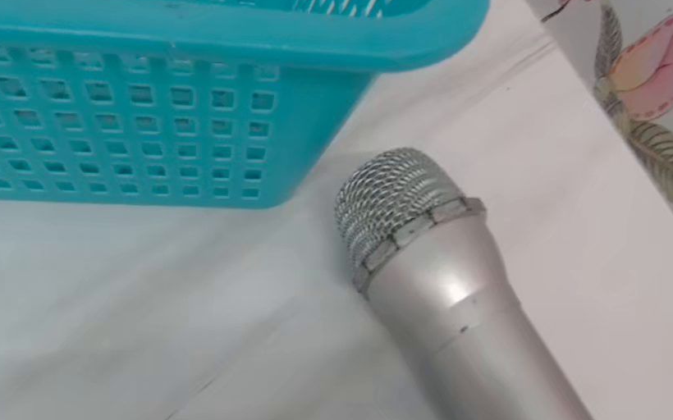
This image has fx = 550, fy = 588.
### How much farther from the camera is the point at (243, 214) than the point at (360, 283)? [centimeters]
2.9 cm

### How much farther from the camera is the point at (233, 271) than the silver microphone located at (470, 351)? [centimeters]
3.2 cm

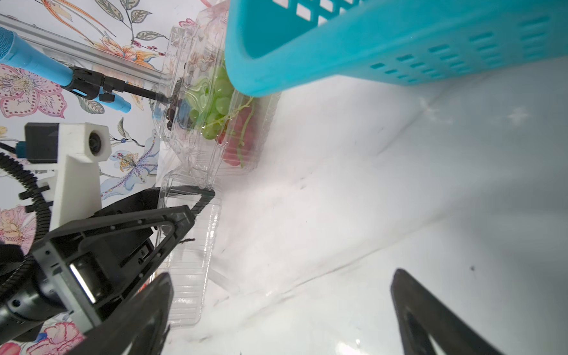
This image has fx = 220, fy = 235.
### How much farther from the camera is the point at (386, 172) than the point at (460, 315)? [centimeters]
3.1 cm

### How much farther from the camera is the point at (134, 59) than the point at (77, 194)? [centimeters]
43.8 cm

